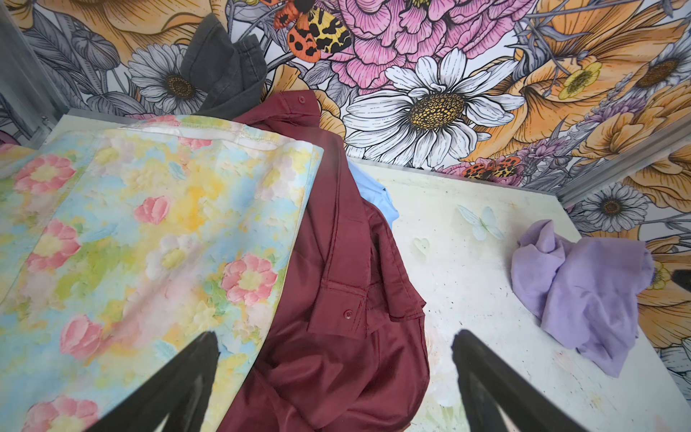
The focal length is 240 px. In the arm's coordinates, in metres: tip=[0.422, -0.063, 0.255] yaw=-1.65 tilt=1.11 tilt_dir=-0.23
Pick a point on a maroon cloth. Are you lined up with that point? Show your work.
Maroon cloth: at (336, 298)
Going straight down, the gripper lands at: (277, 379)
Gap right in the image ≈ 0.059 m
Gap up in the image ≈ 0.077 m
Image right, in the arm's axes = (cos(yaw), sin(yaw)) = (cos(-1.65), sin(-1.65)) = (-0.079, -0.997)
Image up, in the arm's axes = (-sin(yaw), cos(yaw)) = (0.997, -0.079)
Move = gap right × image right + gap up × image up = 0.059 × (-0.079, -0.997) + 0.077 × (0.997, -0.079) = (0.072, -0.065) m
Goal = tip + move = (0.422, -0.063) + (0.072, -0.065) = (0.494, -0.128) m
Distance to move = √(0.072² + (-0.065)²) = 0.097 m
Lined up (within 0.02 m)? 0.097 ≥ 0.02, so no
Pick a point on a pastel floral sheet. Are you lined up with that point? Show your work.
Pastel floral sheet: at (149, 224)
Going straight down, the gripper lands at: (277, 379)
Gap right in the image ≈ -0.146 m
Gap up in the image ≈ 0.115 m
Image right, in the arm's axes = (cos(yaw), sin(yaw)) = (cos(-1.65), sin(-1.65)) = (-0.079, -0.997)
Image up, in the arm's axes = (-sin(yaw), cos(yaw)) = (0.997, -0.079)
Move = gap right × image right + gap up × image up = -0.146 × (-0.079, -0.997) + 0.115 × (0.997, -0.079) = (0.126, 0.136) m
Goal = tip + move = (0.422, -0.063) + (0.126, 0.136) = (0.548, 0.073) m
Distance to move = √(0.126² + 0.136²) = 0.185 m
Lined up (within 0.02 m)? 0.185 ≥ 0.02, so no
